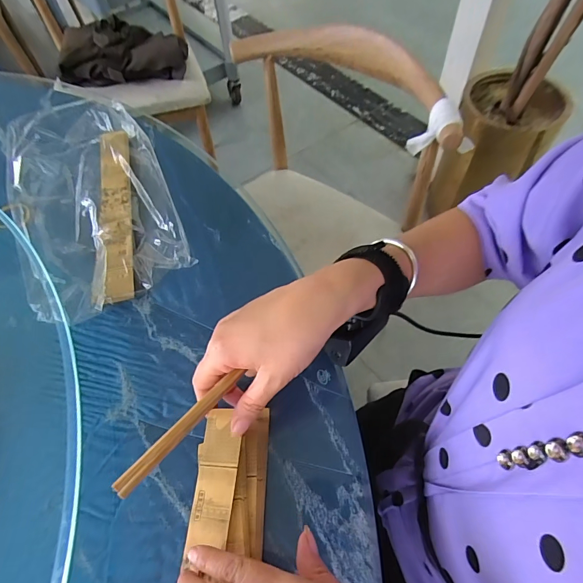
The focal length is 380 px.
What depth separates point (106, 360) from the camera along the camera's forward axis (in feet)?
1.175

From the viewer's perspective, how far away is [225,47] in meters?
2.051

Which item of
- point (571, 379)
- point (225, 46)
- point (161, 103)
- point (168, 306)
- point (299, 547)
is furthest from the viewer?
point (225, 46)

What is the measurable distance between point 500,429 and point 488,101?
1.244 metres

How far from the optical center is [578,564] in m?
0.157

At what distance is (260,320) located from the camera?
0.849 feet

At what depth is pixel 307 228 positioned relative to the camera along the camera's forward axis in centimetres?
83.7

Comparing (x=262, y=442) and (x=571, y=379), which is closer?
(x=571, y=379)

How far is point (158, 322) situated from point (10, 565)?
0.224 m

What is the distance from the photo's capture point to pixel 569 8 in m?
0.947

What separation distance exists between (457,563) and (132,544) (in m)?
0.248

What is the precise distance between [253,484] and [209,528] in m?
0.042

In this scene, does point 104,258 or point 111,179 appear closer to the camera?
point 104,258

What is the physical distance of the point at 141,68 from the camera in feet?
3.932

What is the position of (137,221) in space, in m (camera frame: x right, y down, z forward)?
(-0.172, -0.073, 0.438)

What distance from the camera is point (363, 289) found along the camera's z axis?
27.2 cm

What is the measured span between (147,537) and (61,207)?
38.2 cm

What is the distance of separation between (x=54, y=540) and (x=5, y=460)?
76 millimetres

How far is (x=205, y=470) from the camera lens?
0.273 m

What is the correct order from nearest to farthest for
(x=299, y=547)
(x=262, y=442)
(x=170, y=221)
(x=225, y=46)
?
(x=299, y=547), (x=262, y=442), (x=170, y=221), (x=225, y=46)

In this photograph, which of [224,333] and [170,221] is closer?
[224,333]

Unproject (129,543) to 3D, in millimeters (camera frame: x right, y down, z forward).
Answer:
(-124, 194, 266)

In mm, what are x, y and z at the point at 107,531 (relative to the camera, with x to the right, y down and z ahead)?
(-144, 188, 272)
